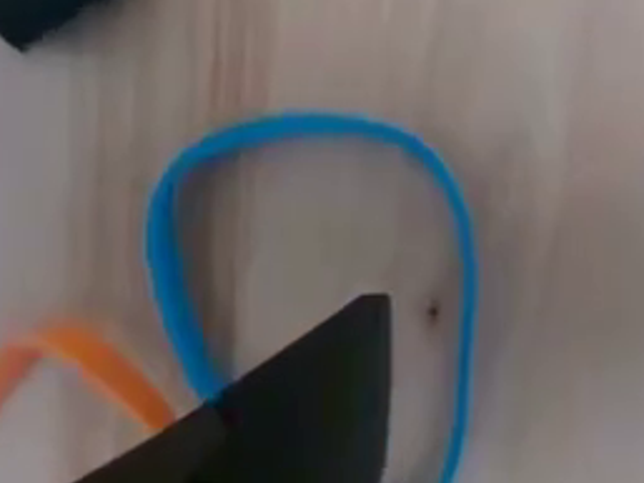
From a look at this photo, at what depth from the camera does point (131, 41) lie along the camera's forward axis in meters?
0.12

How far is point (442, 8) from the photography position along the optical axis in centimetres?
11.8

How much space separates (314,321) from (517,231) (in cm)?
3.4

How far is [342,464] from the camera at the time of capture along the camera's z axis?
0.08 m

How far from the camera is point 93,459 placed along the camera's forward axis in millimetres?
137

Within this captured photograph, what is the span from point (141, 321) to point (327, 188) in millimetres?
35

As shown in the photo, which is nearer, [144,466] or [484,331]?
[144,466]

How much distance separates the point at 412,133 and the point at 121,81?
0.04 meters

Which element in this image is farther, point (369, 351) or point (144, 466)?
point (369, 351)

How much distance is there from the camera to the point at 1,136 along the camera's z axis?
0.13 metres

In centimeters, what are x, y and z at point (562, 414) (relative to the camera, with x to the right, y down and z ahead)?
(3.9, 2.8, 12.8)

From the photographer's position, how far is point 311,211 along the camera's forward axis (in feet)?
0.41

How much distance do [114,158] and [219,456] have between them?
0.07 meters

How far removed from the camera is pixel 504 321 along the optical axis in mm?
126

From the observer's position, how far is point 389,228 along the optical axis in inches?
4.93

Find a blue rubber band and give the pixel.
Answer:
(316, 311)

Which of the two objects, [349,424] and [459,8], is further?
[459,8]

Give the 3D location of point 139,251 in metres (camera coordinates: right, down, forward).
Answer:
(-0.026, 0.001, 0.130)

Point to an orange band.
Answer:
(21, 404)
